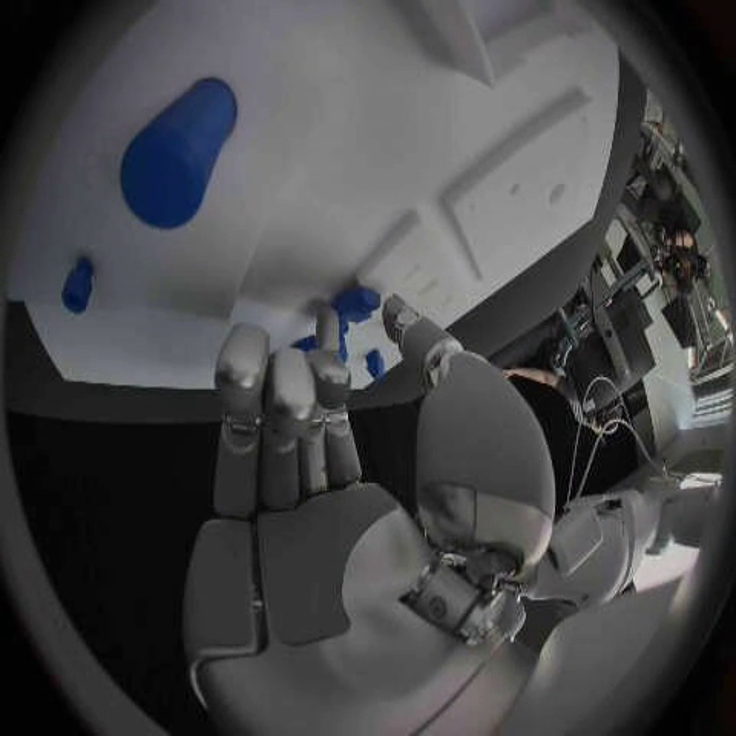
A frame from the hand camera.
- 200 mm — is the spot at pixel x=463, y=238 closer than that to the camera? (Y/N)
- Y
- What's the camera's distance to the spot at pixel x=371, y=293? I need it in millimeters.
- Roughly 127 mm
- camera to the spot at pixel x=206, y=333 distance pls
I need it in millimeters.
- Roughly 118 mm
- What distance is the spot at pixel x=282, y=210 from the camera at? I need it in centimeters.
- Roughly 7.6 cm
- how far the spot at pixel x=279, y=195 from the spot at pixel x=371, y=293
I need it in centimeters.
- Roughly 7.2 cm
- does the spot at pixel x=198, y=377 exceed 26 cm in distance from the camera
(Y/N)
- N
